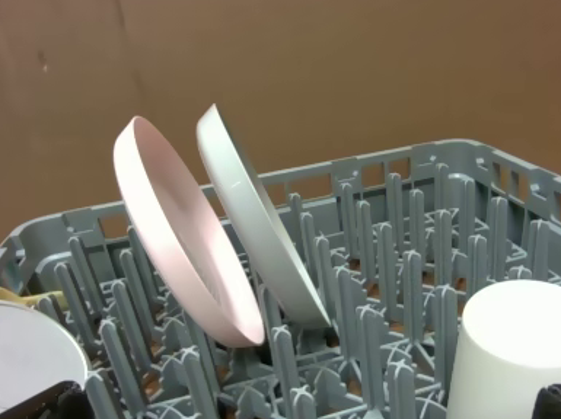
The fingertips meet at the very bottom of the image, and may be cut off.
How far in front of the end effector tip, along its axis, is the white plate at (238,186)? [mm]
184 mm

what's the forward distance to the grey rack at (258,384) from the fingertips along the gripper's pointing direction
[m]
0.188 m

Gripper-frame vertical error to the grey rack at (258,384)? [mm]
down: 164 mm

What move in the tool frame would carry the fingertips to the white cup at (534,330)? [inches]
right: 3.7 in, down: 1.8 in, forward: 3.6 in

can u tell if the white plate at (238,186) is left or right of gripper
left

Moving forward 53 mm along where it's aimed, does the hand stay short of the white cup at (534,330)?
yep

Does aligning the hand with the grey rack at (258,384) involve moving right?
nope

